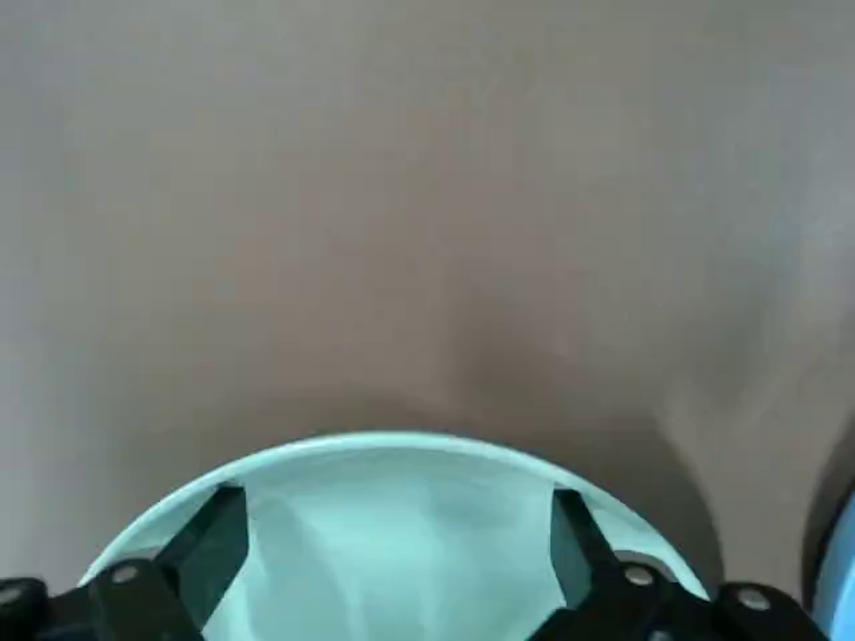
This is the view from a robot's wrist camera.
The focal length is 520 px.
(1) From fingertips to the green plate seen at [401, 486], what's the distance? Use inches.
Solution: 0.3 in
